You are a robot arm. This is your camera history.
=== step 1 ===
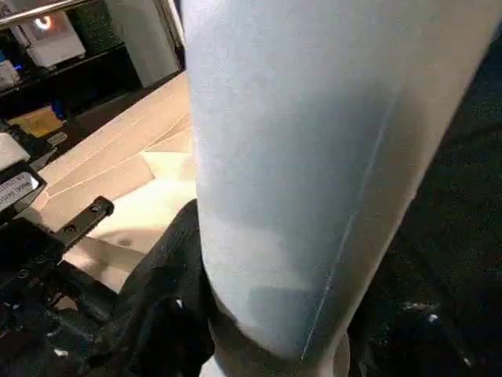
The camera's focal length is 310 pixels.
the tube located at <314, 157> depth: 46 mm
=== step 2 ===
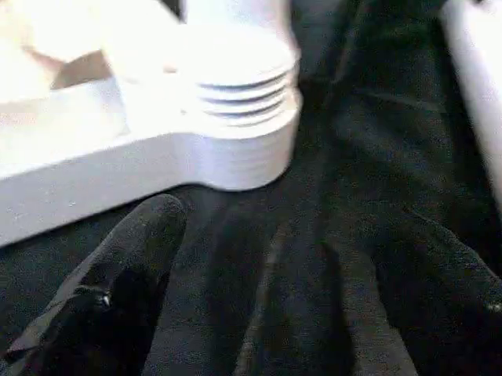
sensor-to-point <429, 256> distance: 72 mm
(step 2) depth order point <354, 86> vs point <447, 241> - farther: Point <354, 86>
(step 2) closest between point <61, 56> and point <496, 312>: Point <496, 312>
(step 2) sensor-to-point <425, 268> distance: 71 mm
